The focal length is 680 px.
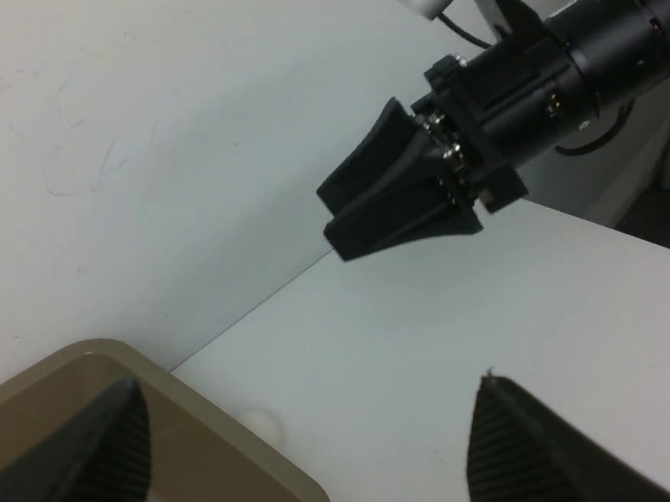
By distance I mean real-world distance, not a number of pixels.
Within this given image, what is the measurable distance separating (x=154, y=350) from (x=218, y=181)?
0.484ft

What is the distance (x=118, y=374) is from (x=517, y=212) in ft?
1.667

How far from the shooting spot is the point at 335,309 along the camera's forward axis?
2.093 ft

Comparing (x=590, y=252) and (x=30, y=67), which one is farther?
(x=590, y=252)

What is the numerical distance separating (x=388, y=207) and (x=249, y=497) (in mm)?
208

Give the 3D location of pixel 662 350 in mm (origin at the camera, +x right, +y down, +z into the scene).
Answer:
(287, 88, 619)

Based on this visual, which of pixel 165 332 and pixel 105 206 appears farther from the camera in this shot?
pixel 165 332

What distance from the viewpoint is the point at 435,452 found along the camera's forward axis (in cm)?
51.6

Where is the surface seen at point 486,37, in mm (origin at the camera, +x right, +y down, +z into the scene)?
(170, -241, 784)

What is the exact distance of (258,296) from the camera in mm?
633

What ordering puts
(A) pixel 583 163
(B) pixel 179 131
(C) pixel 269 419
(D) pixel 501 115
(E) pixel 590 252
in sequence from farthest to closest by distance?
(A) pixel 583 163 > (E) pixel 590 252 > (C) pixel 269 419 > (B) pixel 179 131 > (D) pixel 501 115

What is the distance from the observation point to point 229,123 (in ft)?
1.664

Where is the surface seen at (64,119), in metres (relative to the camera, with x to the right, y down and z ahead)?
(-0.160, -0.078, 0.395)

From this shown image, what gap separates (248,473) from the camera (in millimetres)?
403

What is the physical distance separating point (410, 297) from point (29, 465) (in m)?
0.585

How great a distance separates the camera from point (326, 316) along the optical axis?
2.072ft

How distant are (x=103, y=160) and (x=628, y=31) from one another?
304 millimetres

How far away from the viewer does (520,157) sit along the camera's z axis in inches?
13.07

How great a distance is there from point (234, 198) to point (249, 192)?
1.7cm

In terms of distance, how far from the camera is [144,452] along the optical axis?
0.111m

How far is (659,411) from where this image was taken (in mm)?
561

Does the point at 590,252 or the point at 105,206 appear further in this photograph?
the point at 590,252

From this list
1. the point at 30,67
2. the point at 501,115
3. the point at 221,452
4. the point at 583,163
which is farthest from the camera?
the point at 583,163
